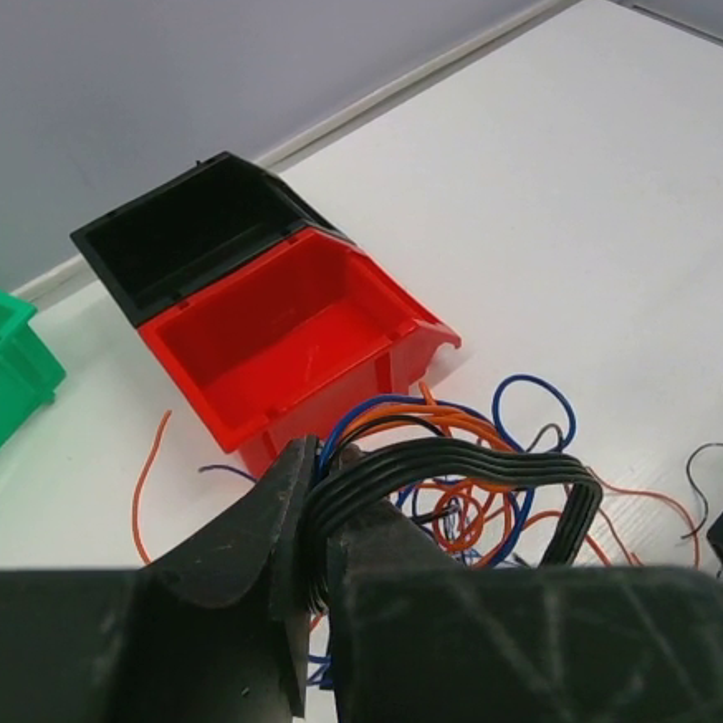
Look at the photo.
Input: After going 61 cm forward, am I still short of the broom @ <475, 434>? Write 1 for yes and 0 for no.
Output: I can't answer that: there isn't a broom in the photo.
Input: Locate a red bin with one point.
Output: <288, 330>
